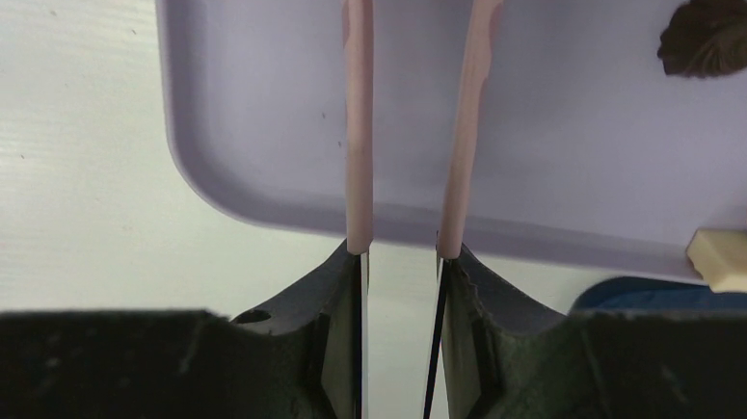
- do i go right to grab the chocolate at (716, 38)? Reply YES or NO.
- YES.
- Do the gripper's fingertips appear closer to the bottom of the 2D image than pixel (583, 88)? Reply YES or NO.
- YES.
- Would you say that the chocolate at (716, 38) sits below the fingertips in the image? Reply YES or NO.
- NO.
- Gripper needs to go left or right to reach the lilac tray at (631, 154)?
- Right.
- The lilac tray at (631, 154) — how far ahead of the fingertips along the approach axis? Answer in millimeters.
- 35 millimeters.
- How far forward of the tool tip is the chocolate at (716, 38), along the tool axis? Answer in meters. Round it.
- 0.03 meters.
